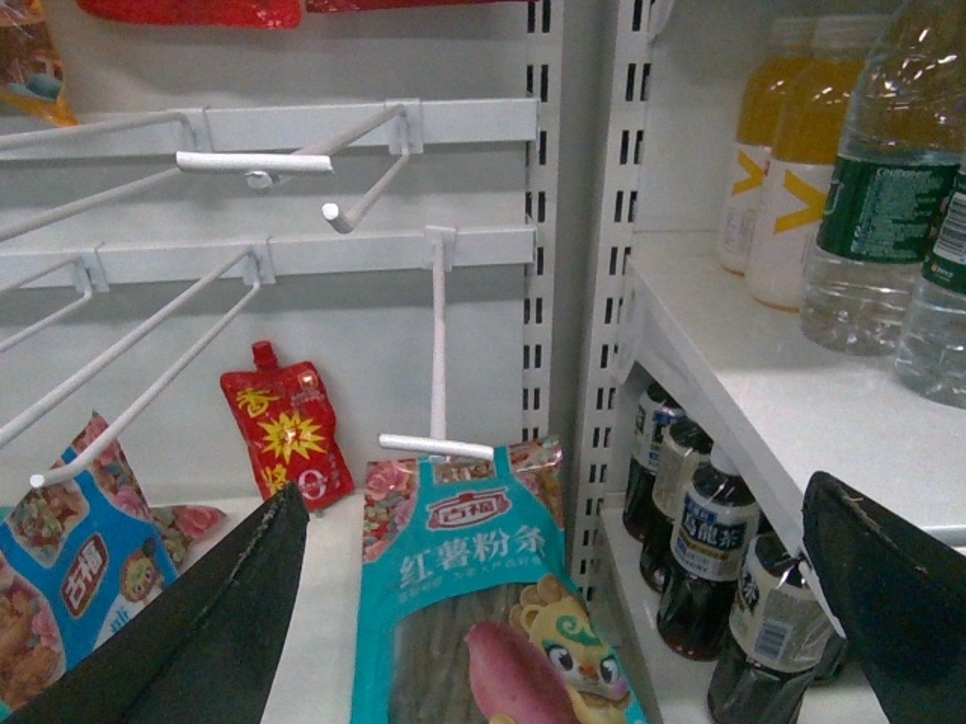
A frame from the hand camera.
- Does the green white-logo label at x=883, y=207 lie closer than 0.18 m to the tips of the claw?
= no
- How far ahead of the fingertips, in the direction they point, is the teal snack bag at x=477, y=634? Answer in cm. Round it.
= 19
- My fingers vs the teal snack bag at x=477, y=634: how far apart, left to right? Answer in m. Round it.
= 0.02 to the left
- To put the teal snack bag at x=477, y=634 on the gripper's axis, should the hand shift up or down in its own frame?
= down
